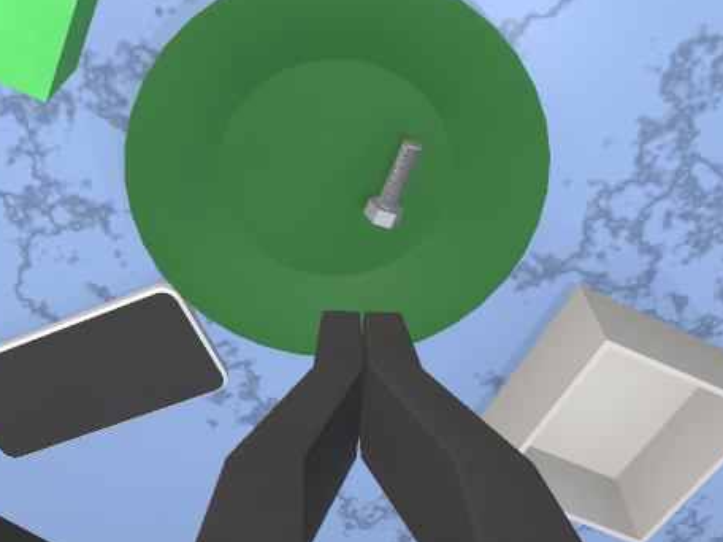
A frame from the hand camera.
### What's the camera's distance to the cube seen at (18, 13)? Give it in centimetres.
31.9 cm

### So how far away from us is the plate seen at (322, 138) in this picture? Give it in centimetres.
39.5 cm

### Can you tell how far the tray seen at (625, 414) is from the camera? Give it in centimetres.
48.6 cm

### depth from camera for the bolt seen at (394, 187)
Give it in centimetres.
39.6 cm

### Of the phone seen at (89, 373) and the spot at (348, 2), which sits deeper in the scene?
The phone seen at (89, 373)

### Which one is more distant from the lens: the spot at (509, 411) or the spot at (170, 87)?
The spot at (509, 411)

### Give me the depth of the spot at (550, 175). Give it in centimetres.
41.3 cm

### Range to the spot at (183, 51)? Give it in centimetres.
36.0 cm

